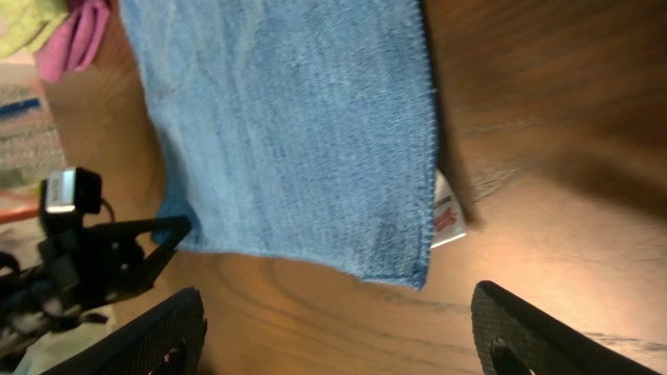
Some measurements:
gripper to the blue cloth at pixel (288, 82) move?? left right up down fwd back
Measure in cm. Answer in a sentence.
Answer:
Relative to the gripper's fingertips, the blue cloth at pixel (288, 82) is positioned 2.5 cm to the left, 4.4 cm up and 13.1 cm forward.
